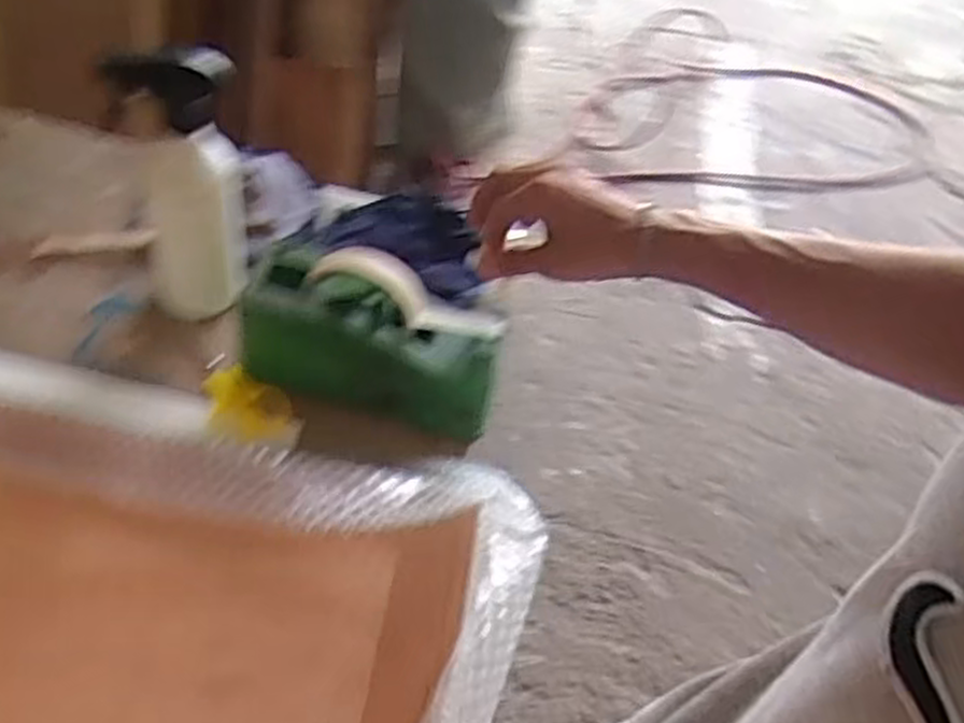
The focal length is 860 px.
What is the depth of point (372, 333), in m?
0.618
